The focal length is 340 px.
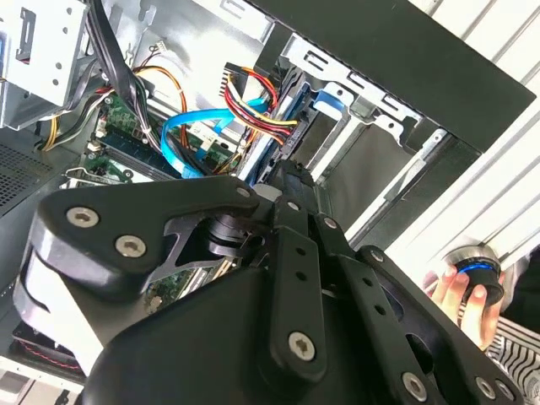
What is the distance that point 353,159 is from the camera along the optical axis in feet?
1.09

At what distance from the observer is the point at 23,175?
12.80 inches

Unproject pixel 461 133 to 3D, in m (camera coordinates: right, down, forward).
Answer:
(0.102, -0.035, 0.175)

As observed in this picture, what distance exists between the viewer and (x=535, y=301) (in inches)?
25.97

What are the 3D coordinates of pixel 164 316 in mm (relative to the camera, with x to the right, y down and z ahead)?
(-20, 22, 63)

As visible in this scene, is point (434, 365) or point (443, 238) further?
point (443, 238)

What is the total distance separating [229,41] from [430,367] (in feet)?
1.03

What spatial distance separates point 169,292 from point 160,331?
1.458 feet

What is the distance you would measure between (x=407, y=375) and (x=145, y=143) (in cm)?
34.9

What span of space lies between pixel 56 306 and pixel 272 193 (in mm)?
84

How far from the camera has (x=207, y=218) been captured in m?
0.11

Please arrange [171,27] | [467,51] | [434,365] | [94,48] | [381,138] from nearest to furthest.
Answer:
[434,365], [467,51], [94,48], [381,138], [171,27]

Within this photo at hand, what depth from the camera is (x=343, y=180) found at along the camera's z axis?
336mm

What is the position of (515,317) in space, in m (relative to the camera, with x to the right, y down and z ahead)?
(0.506, 0.239, 0.676)

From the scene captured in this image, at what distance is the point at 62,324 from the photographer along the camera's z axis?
2.65 inches

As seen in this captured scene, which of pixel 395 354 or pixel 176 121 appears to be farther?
pixel 176 121

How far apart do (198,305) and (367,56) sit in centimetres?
14.2

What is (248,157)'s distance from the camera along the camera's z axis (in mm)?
231

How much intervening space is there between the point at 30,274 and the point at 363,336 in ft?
0.24

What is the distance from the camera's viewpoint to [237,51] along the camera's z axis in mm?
325

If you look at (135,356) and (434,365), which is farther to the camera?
(434,365)

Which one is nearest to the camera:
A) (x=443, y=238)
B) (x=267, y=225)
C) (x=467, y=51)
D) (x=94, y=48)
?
(x=267, y=225)

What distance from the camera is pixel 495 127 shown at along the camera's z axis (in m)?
0.17
